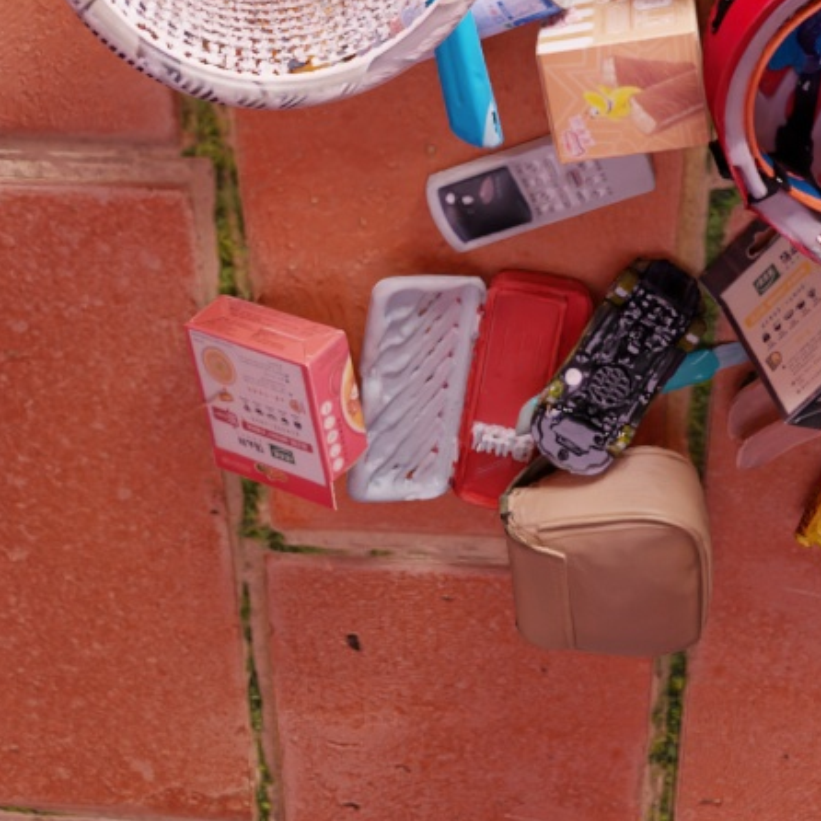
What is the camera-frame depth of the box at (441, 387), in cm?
118.9
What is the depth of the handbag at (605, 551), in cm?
121.4
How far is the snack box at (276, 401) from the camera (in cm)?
117.2
